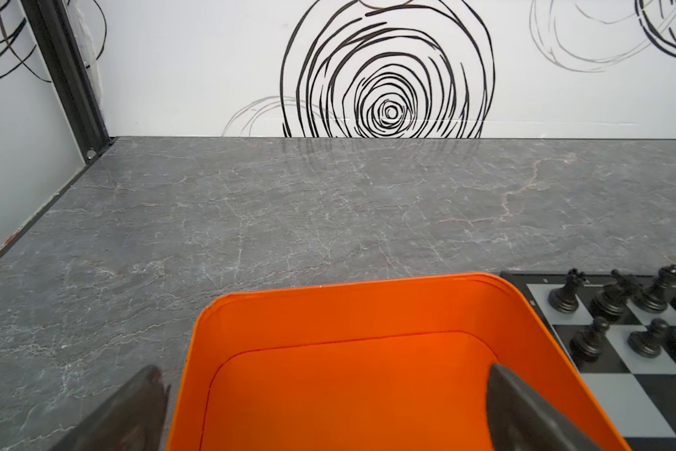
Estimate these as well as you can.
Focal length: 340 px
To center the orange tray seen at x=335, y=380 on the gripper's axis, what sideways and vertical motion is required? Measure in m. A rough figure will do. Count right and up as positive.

[0.01, -0.11]

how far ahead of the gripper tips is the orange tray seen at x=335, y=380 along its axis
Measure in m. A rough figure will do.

0.08

